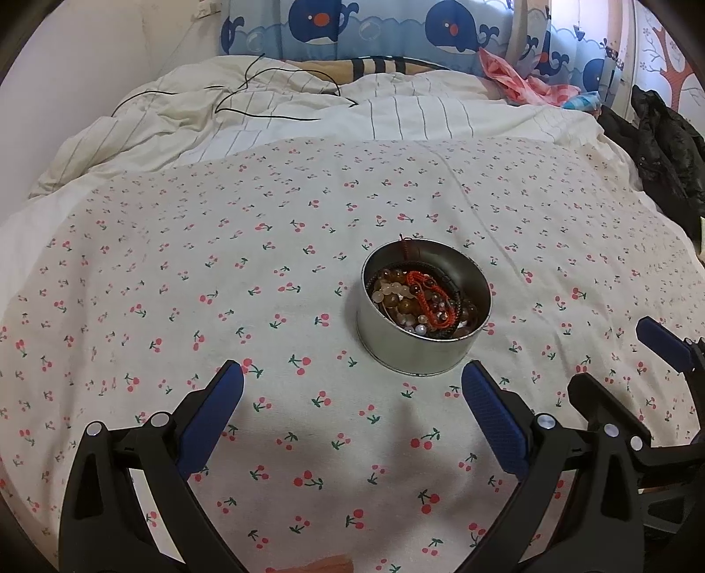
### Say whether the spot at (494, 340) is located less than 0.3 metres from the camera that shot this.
Yes

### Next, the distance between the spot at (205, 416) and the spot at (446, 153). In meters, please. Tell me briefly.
It comes to 0.445 metres.

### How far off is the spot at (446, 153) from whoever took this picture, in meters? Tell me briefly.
0.377 metres.

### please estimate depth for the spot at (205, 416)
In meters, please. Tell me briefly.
It's roughly 0.075 metres from the lens.

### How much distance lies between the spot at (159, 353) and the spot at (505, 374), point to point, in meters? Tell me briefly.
The distance is about 0.284 metres.

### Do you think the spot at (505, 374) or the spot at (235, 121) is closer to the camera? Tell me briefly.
The spot at (505, 374), I think.

